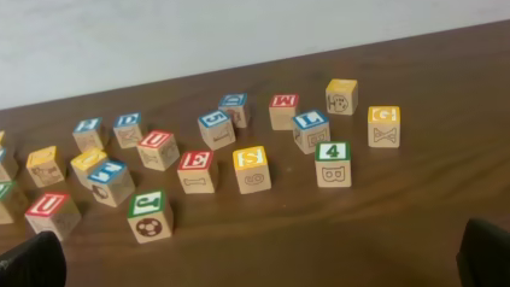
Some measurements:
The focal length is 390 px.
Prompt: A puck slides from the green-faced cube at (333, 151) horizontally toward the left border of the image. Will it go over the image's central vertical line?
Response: Yes

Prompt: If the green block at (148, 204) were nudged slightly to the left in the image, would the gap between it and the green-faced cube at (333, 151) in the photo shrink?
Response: No

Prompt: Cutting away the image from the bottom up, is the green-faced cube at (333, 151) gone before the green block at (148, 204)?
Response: No

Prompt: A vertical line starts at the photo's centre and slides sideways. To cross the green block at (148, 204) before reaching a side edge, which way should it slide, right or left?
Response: Left

